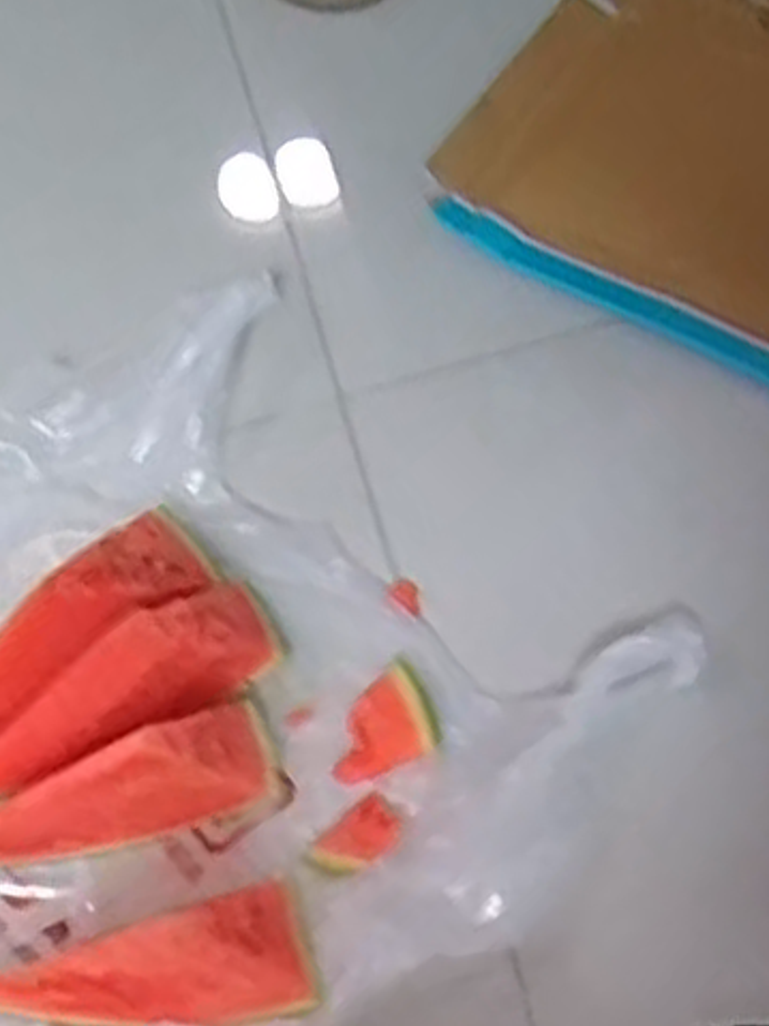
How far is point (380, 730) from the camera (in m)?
0.60
